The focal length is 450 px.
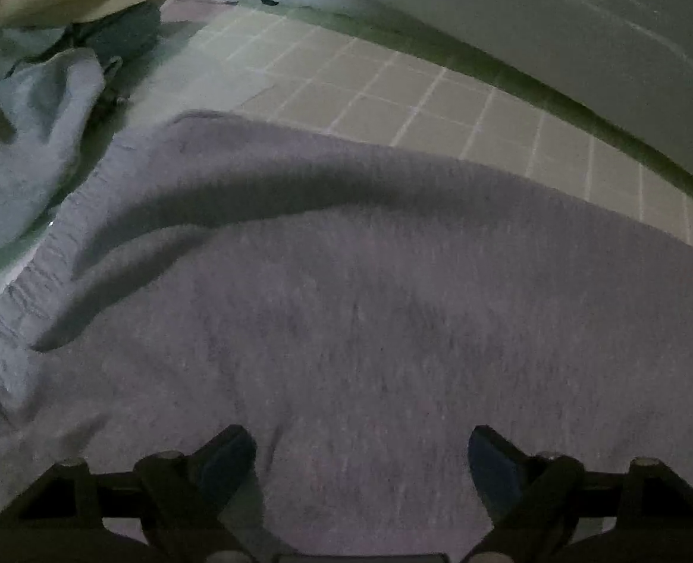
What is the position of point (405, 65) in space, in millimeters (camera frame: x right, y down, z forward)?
(41, -155, 291)

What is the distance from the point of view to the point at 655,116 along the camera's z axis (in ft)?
0.668

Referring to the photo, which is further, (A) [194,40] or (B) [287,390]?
(A) [194,40]

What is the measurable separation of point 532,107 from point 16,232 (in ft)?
1.069

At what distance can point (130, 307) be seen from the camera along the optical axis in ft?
0.543

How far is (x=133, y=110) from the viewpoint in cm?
26.8

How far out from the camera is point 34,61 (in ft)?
0.700

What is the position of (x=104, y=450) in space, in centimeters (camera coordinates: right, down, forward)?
(-8.8, 5.9, 13.6)

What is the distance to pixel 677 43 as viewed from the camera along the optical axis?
0.154 metres

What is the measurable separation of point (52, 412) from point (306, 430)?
105 millimetres

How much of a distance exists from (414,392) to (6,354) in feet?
0.577

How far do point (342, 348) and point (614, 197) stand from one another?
0.618 feet

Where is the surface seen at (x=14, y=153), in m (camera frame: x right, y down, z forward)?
(-0.188, -0.078, 0.195)

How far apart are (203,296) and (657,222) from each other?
24.6cm

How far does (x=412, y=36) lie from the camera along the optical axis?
0.314 m

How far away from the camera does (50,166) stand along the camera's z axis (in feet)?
0.668

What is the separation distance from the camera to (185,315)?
161mm

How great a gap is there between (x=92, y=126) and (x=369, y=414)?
259 millimetres

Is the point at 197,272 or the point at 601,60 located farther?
the point at 601,60

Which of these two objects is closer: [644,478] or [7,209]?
[644,478]

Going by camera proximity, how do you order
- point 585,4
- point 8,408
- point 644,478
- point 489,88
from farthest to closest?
point 489,88 > point 585,4 > point 8,408 > point 644,478

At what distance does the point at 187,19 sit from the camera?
1.155 ft

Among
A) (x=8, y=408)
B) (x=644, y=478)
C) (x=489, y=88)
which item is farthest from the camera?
(x=489, y=88)
